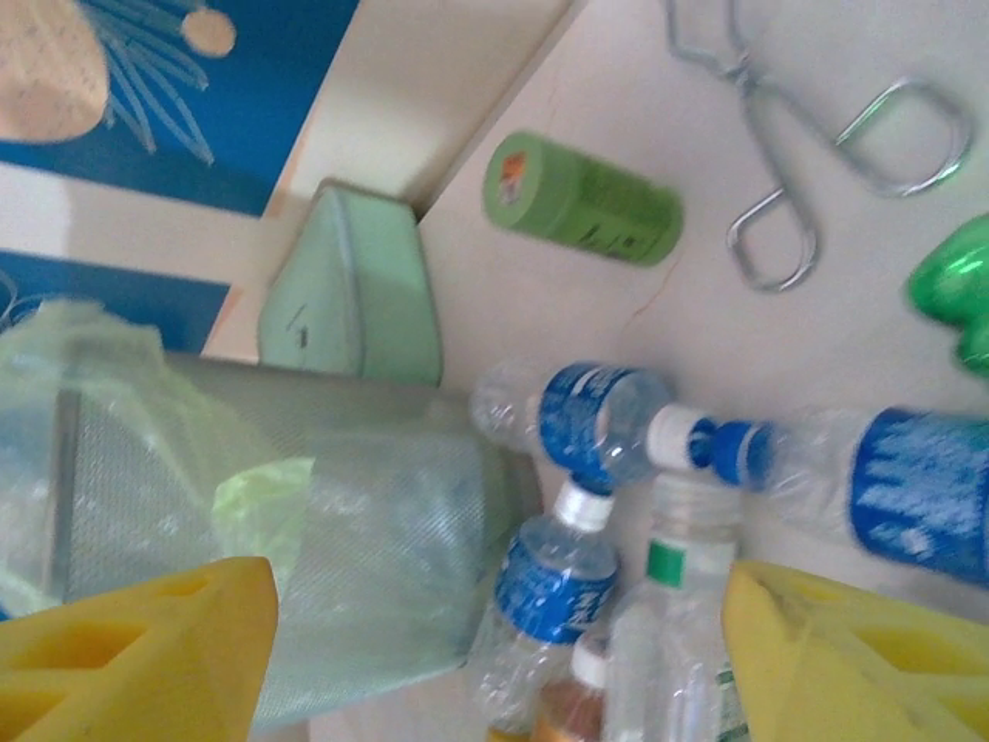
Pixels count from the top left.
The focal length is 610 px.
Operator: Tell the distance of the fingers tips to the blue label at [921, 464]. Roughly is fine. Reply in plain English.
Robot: Measured from the fingertips, the blue label at [921, 464] is 17 centimeters away.
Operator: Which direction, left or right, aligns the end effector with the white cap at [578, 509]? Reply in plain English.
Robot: To line up with the white cap at [578, 509], the gripper must shift right.
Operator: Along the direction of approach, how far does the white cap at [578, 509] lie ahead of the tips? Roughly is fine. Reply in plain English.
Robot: The gripper's remaining advance to be level with the white cap at [578, 509] is 20 centimeters.
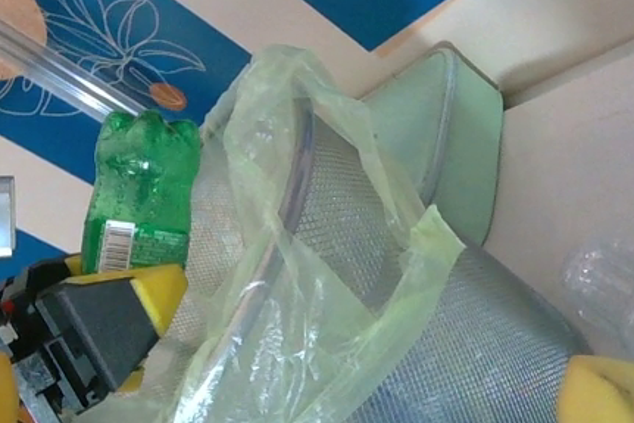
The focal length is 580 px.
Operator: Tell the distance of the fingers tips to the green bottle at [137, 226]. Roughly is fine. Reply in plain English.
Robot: Measured from the fingertips, the green bottle at [137, 226] is 24 centimeters away.
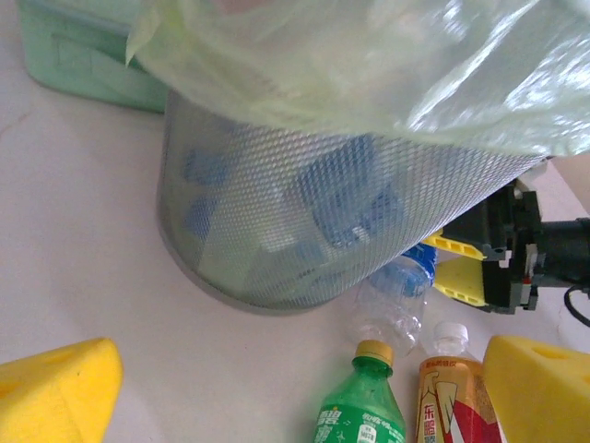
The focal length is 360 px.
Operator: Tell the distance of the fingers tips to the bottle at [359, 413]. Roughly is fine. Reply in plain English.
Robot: Measured from the fingertips, the bottle at [359, 413] is 18 centimeters away.
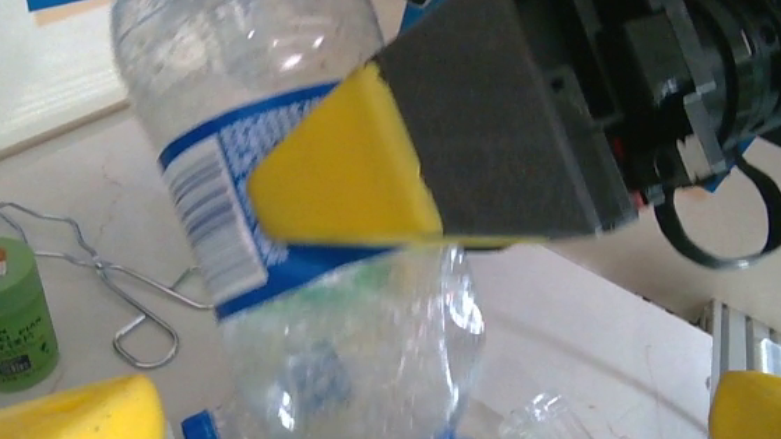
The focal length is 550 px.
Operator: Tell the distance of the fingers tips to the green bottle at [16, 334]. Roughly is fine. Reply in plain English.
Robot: Measured from the fingertips, the green bottle at [16, 334] is 37 centimeters away.
